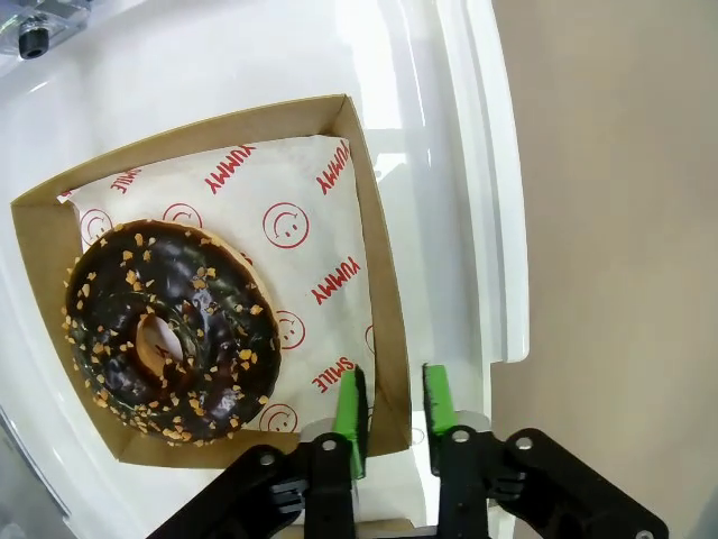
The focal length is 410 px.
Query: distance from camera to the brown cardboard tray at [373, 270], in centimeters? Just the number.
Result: 15.3
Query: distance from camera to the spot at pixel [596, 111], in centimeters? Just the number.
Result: 14.4
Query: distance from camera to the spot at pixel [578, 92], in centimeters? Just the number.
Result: 14.2
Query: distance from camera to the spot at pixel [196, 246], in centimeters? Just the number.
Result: 13.2
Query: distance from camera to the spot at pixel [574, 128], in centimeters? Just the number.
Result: 14.7
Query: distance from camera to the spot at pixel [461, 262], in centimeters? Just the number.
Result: 15.1
